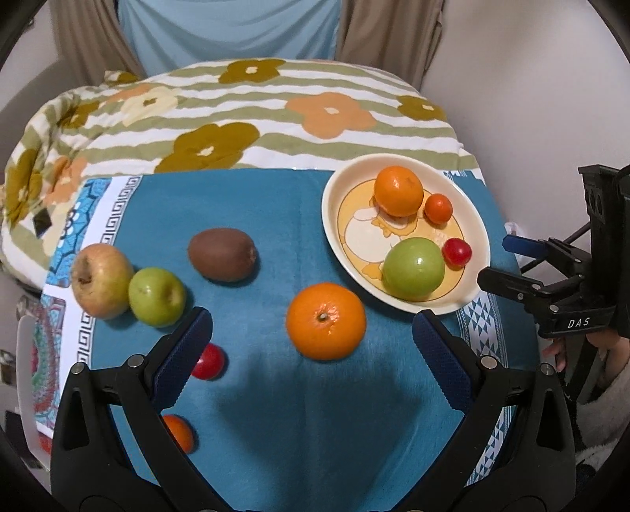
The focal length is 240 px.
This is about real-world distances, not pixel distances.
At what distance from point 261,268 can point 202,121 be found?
2.123 ft

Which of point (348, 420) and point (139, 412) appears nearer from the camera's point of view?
point (139, 412)

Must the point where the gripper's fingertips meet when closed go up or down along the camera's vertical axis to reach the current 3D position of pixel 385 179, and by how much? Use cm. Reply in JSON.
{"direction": "up", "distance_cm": 10.0}

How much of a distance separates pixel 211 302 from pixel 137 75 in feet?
5.263

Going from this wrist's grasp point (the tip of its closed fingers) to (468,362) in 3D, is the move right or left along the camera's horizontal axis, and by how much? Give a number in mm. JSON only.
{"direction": "right", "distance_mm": 54}

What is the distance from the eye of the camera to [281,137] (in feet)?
2.003

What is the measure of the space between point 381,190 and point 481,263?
0.460ft

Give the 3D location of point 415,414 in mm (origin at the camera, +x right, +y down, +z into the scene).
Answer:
(93, 159, 165)

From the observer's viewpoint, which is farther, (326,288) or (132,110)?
(132,110)

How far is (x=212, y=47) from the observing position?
974mm

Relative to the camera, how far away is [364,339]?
0.201 m

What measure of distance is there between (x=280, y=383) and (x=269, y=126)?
640 millimetres

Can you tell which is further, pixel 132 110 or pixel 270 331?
pixel 132 110

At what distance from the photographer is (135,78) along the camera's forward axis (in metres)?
0.896

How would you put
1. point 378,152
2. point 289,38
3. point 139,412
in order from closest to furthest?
1. point 139,412
2. point 378,152
3. point 289,38

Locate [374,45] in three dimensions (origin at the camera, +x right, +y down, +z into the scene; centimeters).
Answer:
(32.9, -105.7, 96.2)

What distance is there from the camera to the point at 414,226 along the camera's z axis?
26.4cm

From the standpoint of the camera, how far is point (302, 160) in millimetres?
586

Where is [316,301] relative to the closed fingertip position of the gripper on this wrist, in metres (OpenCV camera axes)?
(0.002, 0.007, 0.037)

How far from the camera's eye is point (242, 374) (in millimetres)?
176

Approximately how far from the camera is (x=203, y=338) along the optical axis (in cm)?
9.5

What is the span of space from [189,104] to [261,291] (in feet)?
2.714

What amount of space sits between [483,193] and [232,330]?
39.4cm

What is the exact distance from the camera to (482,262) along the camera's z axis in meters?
0.221

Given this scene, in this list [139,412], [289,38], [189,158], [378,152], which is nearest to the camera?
[139,412]

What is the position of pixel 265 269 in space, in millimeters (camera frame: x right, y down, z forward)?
(-46, 27, 227)

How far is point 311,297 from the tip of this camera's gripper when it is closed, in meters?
0.041
